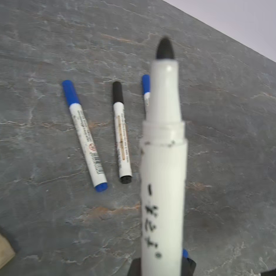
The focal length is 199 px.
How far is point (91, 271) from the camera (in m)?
0.186
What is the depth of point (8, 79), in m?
0.229
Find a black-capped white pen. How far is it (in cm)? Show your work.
Position in the image: (122, 133)
Opposite edges: (115, 81), (126, 183)
Span in pixels = √((126 - 115)² + (183 - 81)²) = 103 px
Actual span ≈ 13.7 cm
Distance from the camera = focal length × actual span / span in pixels = 199 × 13.7 / 103 = 26.5 cm
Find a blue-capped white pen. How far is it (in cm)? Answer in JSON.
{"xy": [85, 134], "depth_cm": 22.4}
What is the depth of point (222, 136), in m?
0.340
